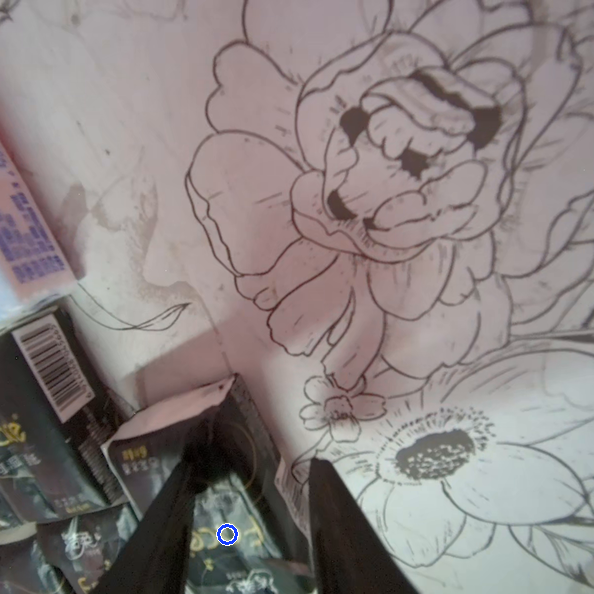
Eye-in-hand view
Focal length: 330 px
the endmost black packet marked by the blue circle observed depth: 9 centimetres
